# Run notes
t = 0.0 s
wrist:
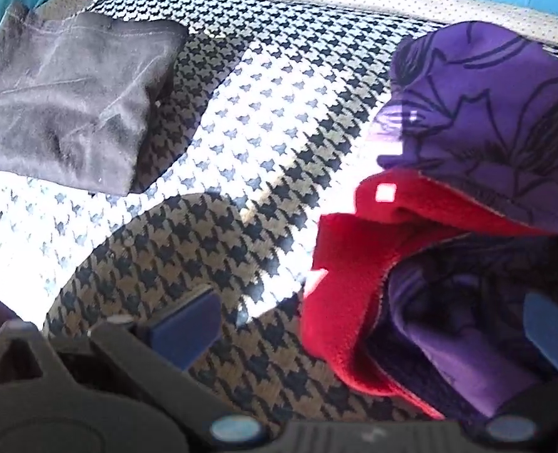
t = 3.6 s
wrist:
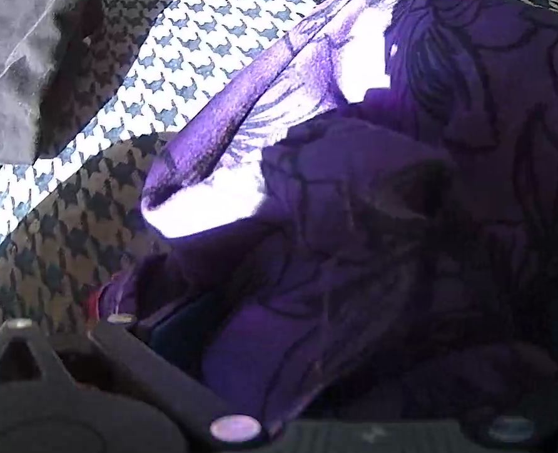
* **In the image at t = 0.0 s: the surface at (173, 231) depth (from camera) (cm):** 33
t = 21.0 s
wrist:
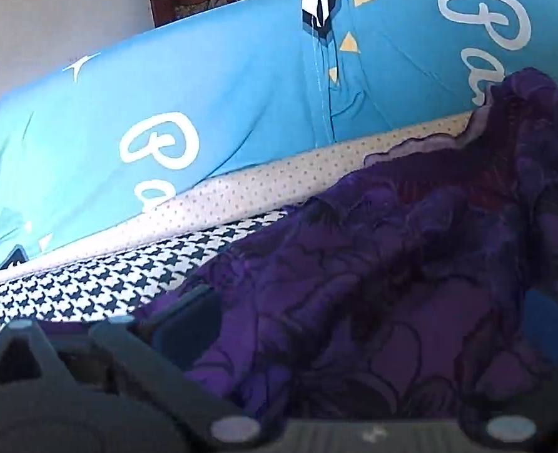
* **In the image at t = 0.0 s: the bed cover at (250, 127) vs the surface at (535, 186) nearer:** surface at (535, 186)
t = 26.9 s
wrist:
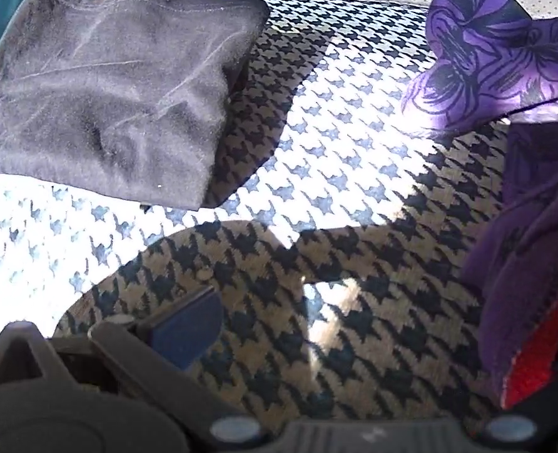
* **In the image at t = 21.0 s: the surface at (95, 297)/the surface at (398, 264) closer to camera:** surface at (398, 264)
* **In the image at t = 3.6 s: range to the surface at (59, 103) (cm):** 28
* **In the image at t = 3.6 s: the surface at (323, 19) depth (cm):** 17
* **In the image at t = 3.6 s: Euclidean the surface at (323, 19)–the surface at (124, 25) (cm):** 23
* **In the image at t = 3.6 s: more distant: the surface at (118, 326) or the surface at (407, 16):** surface at (407, 16)
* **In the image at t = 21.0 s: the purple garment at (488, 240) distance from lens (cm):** 26
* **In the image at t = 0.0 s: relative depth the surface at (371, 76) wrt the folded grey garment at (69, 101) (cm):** 6
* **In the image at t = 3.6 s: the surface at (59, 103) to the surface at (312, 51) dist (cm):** 20
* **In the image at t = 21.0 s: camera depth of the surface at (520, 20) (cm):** 34
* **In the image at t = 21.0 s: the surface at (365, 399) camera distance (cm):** 21
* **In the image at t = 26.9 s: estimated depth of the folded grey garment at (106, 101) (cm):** 28
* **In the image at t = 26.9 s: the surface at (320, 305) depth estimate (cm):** 21
